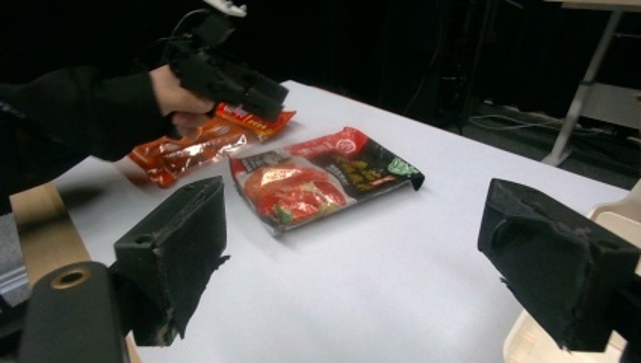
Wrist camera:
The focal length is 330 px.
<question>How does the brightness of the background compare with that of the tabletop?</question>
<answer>The background is mostly dark, whereas the tabletop is brightly lit.</answer>
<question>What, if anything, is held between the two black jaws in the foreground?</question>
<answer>Nothing</answer>
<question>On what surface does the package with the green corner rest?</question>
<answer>A white tabletop</answer>
<question>Tell me how far into the scene the packet at pixel 325,177 sits, measured from the camera.</question>
<answer>0.384 m</answer>
